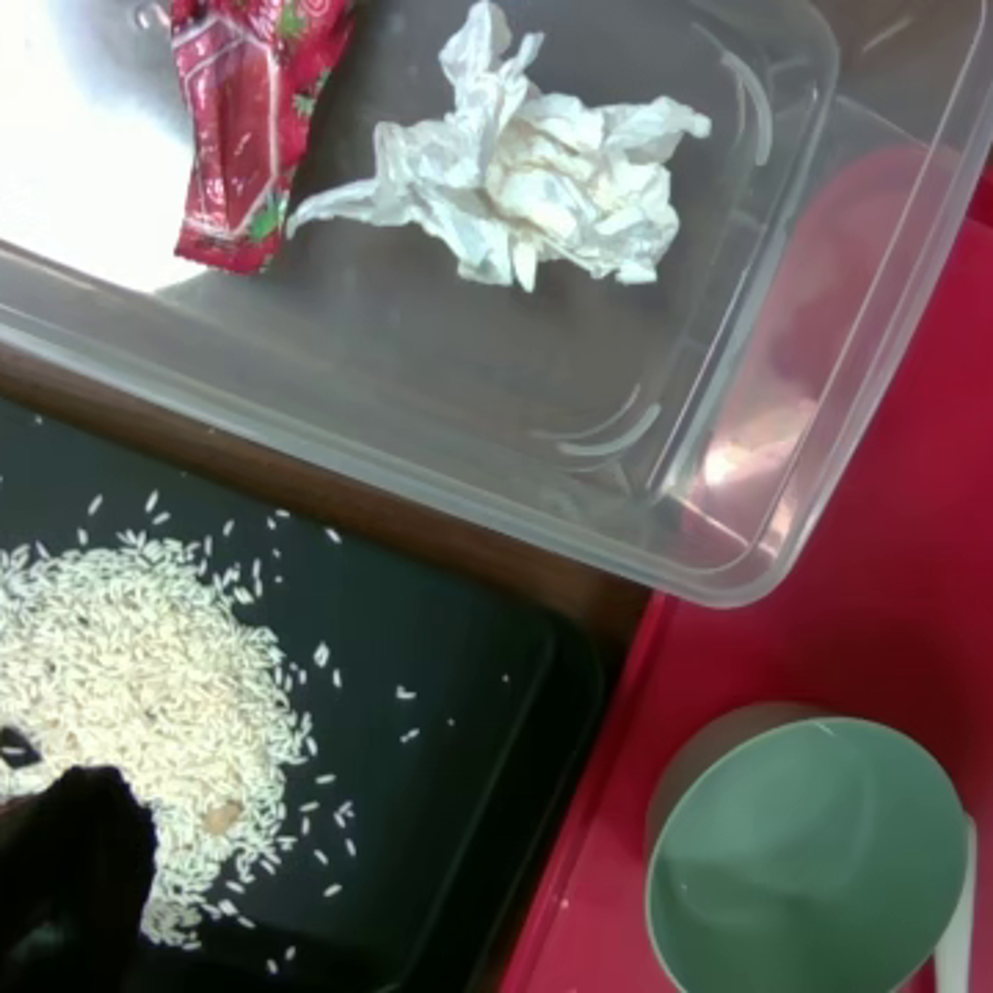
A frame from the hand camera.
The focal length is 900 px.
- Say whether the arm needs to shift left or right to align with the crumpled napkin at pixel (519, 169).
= left
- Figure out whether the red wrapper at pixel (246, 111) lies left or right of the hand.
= left
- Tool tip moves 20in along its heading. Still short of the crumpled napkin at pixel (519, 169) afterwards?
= No
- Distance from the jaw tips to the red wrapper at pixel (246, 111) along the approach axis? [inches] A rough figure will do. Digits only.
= 9
